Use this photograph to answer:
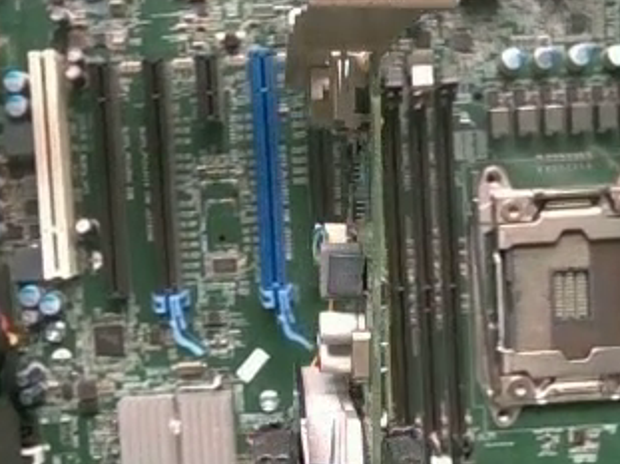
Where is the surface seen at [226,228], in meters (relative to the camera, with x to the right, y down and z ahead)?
(-0.033, -0.002, 0.306)

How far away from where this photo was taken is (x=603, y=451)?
316 millimetres

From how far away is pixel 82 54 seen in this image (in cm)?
29.3

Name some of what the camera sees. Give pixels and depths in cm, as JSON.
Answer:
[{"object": "green motherboard", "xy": [216, 239], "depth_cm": 30.6}, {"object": "empty CPU socket", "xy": [563, 279], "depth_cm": 30.9}]

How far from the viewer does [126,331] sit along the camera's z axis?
307mm

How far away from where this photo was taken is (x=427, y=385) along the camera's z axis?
0.309 metres

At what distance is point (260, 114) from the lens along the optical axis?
0.297m

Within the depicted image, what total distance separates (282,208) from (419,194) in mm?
53

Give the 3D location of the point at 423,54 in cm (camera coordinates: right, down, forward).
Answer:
(4.4, -6.8, 30.2)

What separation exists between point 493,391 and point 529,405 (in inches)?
0.64

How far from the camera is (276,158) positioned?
0.982 feet

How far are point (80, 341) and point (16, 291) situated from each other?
0.103 feet

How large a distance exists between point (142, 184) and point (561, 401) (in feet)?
0.603

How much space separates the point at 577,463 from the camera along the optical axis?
12.42 inches

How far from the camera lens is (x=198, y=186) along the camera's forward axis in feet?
1.000
